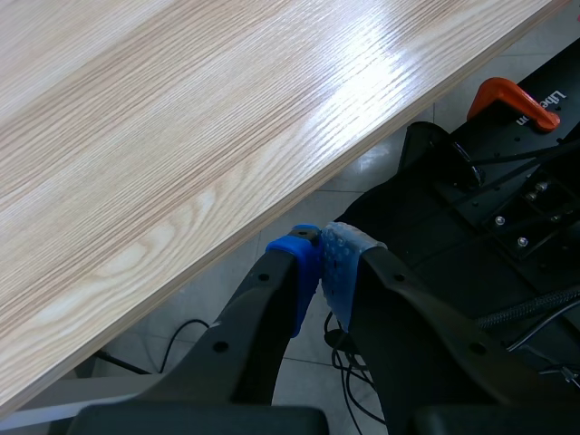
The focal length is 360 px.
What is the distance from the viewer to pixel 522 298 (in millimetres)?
359

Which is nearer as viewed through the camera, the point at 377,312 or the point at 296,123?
the point at 377,312

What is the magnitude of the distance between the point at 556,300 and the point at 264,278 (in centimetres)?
34.2

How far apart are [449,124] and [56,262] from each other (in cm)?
101.1

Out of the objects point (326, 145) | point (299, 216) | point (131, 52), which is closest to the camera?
point (326, 145)

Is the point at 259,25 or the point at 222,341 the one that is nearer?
the point at 222,341

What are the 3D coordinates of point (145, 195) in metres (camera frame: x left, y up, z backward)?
(0.093, 0.019, -0.224)

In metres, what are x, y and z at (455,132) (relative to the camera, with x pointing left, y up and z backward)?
(-0.200, 0.113, -0.435)

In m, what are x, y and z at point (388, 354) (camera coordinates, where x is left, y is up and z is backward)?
(-0.022, -0.030, -0.082)

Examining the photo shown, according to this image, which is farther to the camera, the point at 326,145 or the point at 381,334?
the point at 326,145

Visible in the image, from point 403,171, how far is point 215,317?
0.695 metres

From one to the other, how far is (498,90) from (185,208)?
1.302 feet

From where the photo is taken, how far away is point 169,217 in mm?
214

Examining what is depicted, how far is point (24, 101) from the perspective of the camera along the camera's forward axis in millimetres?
281

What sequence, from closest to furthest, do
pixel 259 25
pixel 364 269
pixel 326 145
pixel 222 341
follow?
pixel 222 341 < pixel 364 269 < pixel 326 145 < pixel 259 25

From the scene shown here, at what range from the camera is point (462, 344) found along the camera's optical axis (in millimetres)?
63

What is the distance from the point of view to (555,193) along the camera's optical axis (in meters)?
0.349

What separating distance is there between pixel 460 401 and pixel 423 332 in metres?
0.014

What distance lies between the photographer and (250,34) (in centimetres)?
25.0

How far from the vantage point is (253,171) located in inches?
8.33

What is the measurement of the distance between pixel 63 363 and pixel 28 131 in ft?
0.590

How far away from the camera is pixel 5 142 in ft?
0.885

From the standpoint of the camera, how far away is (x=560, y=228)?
353mm
